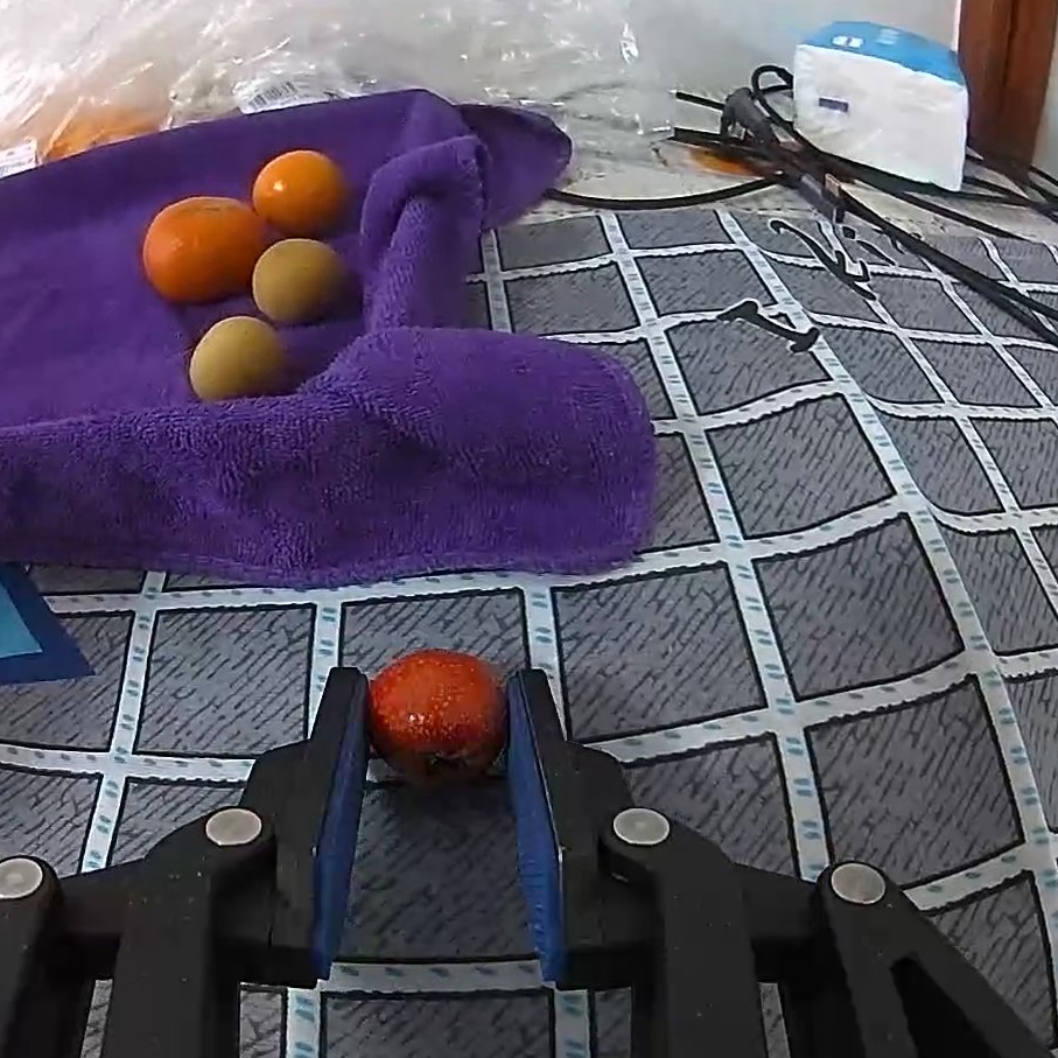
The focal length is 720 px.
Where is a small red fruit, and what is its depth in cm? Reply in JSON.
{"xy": [436, 729], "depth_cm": 10.8}
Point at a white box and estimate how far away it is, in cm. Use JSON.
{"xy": [876, 99], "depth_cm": 24.3}
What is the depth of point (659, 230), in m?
0.221
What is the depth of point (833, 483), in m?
0.141
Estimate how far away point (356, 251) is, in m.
0.231
